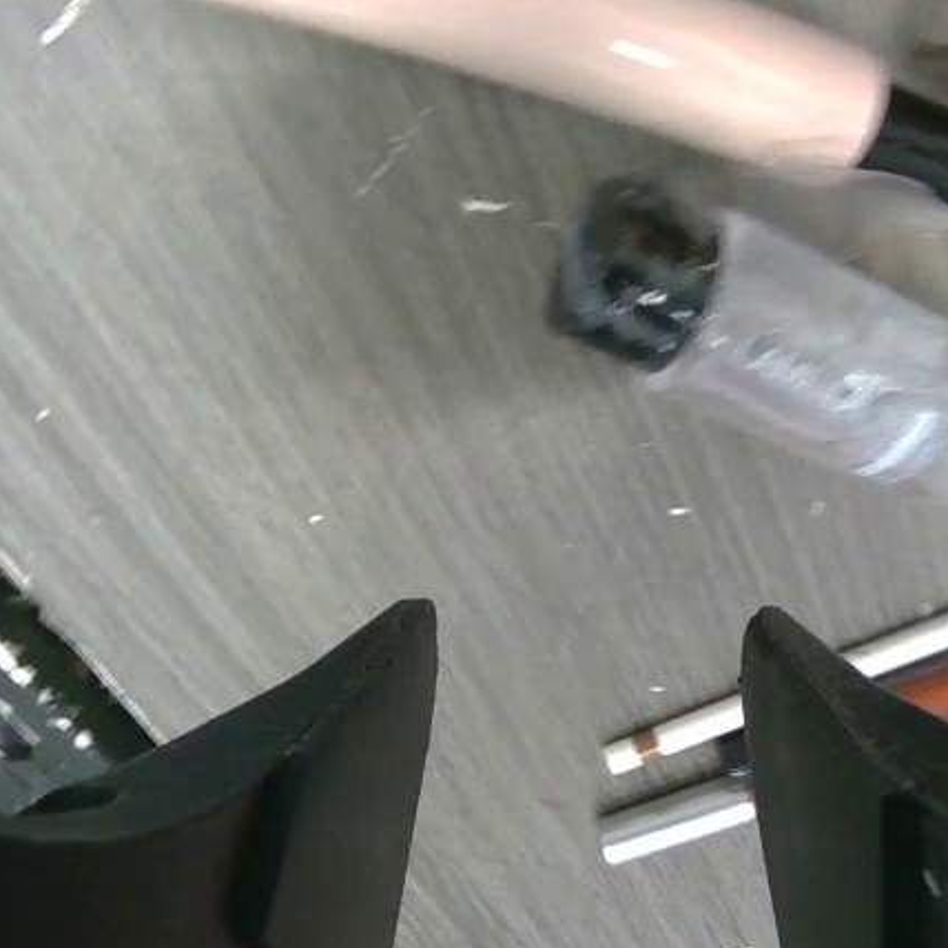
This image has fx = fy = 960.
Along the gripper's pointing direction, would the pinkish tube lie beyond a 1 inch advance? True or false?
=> True
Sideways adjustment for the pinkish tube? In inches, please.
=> Right: 0.2 inches
